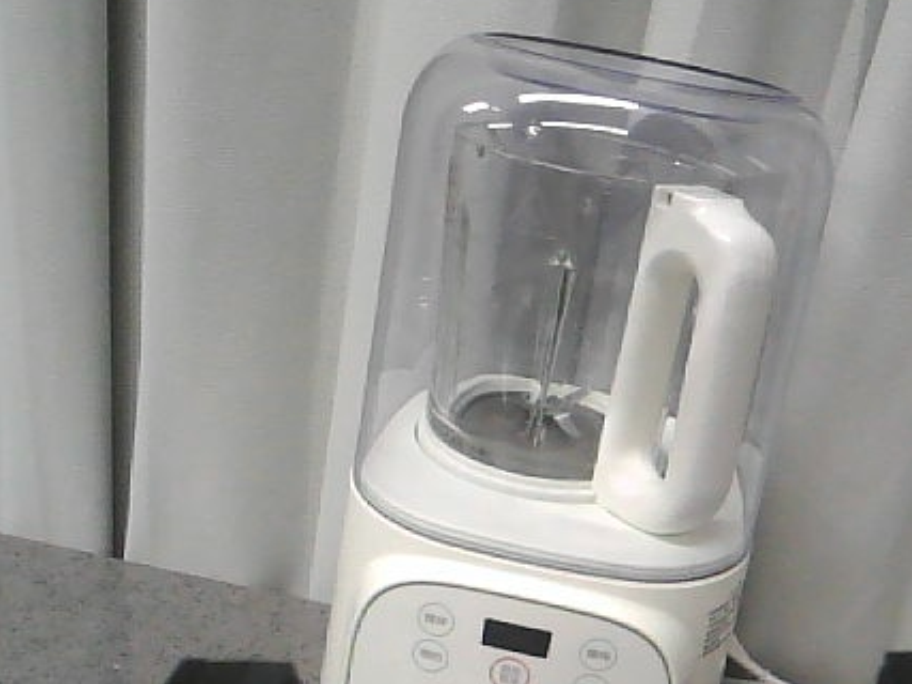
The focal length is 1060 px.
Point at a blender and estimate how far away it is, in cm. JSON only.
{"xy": [554, 505], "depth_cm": 48.6}
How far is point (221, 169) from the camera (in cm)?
59.5
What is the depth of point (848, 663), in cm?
67.0
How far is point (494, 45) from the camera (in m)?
0.46
